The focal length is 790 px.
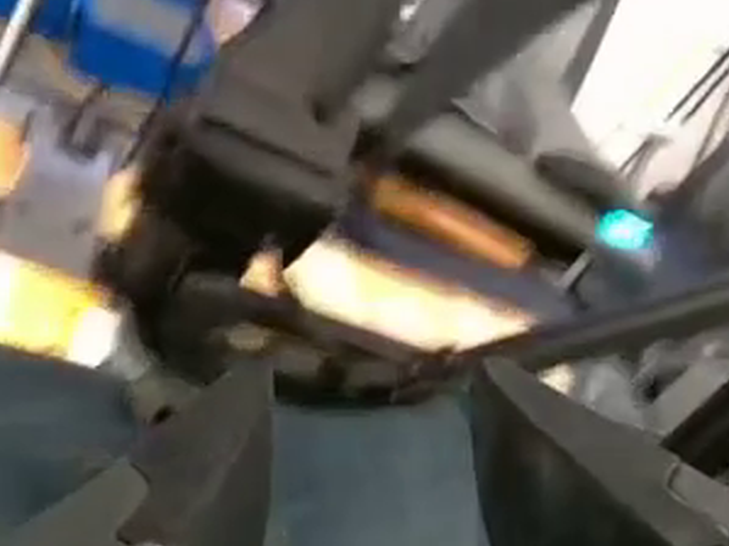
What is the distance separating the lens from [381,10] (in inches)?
12.59

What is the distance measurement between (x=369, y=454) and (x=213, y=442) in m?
0.348

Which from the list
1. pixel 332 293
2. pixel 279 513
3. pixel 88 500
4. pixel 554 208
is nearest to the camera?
pixel 88 500

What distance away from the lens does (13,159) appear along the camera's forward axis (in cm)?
42.9

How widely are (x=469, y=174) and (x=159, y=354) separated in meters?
0.414

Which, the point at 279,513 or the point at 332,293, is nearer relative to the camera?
the point at 279,513

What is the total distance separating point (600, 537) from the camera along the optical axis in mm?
71

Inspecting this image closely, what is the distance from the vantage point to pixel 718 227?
233.4cm

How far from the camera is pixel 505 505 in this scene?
9.4cm

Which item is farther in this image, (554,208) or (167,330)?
(554,208)

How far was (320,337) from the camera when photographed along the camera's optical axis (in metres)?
0.443

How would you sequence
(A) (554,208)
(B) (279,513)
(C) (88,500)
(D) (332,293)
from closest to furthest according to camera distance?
(C) (88,500) < (B) (279,513) < (D) (332,293) < (A) (554,208)

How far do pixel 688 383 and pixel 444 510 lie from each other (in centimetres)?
22.4

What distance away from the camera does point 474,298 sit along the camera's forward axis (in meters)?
0.643

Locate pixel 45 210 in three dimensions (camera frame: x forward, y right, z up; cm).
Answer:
(40.2, -16.9, 3.3)

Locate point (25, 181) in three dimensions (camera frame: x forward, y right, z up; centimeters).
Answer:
(41.7, -18.7, 5.0)

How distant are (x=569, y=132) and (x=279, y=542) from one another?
0.684m

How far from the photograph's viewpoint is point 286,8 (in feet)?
1.038

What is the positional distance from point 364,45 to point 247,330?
0.159 metres

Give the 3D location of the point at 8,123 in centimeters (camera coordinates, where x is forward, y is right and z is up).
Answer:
(46.0, -21.8, 9.1)

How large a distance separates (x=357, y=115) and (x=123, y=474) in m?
0.279

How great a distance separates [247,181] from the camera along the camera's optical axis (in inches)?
12.62
